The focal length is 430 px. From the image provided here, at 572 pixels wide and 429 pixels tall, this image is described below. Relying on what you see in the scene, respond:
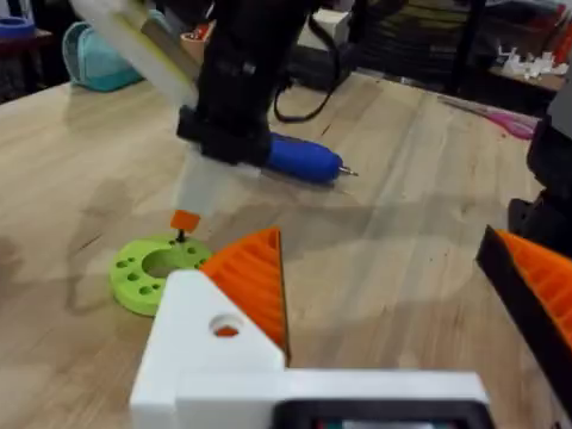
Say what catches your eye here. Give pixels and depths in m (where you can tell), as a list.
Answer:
- screwdriver [303,157]: 0.542 m
- lime green ring [144,275]

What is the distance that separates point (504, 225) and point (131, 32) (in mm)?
460

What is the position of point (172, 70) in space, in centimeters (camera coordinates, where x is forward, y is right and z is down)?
(30.2, -7.9, -10.0)

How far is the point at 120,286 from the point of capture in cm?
34.3

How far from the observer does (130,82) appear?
74.2 cm

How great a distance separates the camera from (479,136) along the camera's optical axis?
758mm

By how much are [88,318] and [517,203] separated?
486 mm

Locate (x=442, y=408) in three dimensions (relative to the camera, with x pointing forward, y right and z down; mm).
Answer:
(105, 38, 47)

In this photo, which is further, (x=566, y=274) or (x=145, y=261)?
(x=145, y=261)

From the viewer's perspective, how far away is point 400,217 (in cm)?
51.5

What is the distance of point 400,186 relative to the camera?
575 mm

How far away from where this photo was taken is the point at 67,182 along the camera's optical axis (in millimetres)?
483

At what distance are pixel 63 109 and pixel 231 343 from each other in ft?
2.05

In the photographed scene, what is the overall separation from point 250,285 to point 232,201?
1.126 feet

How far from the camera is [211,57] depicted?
290mm

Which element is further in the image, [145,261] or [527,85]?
[527,85]

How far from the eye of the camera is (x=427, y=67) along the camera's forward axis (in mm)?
2001
